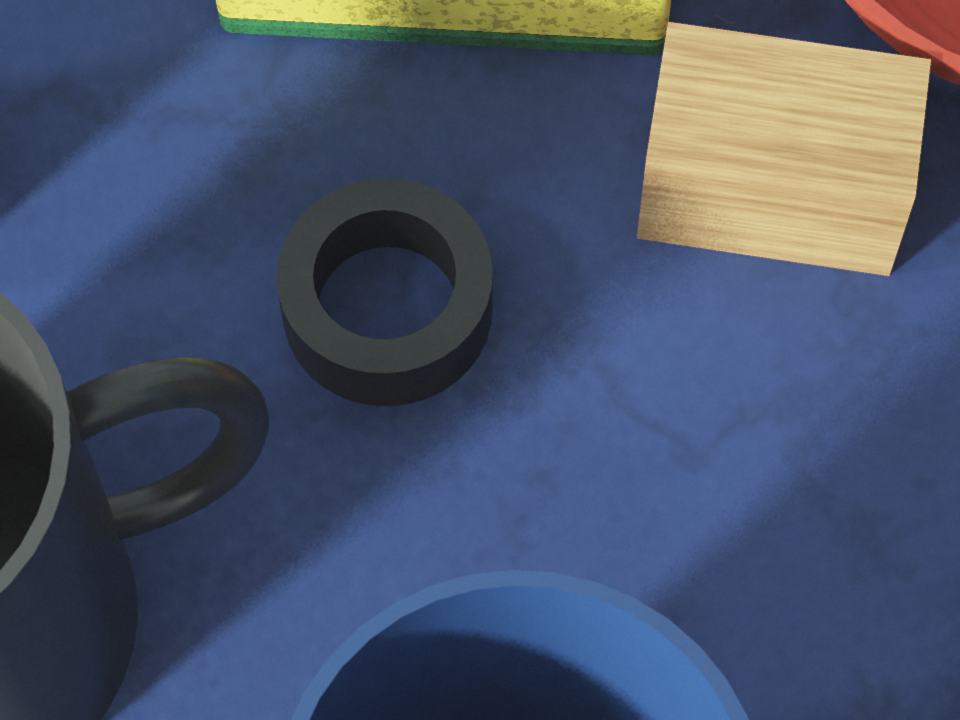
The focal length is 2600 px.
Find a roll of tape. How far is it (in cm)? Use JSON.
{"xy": [379, 226], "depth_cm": 59.6}
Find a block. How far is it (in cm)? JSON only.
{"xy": [783, 148], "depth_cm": 57.1}
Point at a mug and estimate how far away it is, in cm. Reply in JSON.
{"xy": [83, 528], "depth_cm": 49.6}
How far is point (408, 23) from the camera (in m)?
0.62
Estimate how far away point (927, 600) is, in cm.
57.1
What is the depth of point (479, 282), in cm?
58.1
